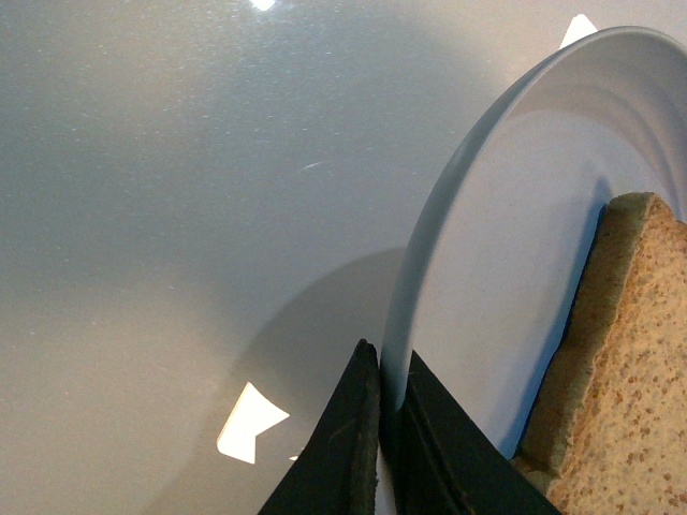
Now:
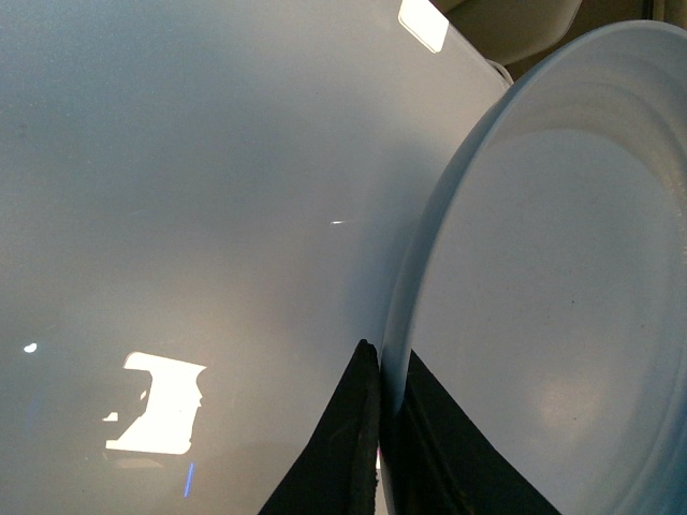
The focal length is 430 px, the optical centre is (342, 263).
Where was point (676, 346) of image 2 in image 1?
out of view
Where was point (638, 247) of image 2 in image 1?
out of view
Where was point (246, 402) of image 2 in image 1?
out of view
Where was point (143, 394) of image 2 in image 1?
out of view
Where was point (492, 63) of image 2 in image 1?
out of view
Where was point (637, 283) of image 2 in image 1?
out of view
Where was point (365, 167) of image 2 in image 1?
out of view
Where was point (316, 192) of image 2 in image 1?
out of view
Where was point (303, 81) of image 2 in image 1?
out of view
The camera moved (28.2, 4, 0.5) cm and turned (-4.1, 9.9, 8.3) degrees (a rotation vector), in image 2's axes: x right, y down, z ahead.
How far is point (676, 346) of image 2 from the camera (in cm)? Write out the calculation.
In image 1: out of view, so can't triangulate
Depth ≈ 18.0 cm
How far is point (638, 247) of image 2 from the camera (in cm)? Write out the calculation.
In image 1: out of view, so can't triangulate
Depth ≈ 16.6 cm
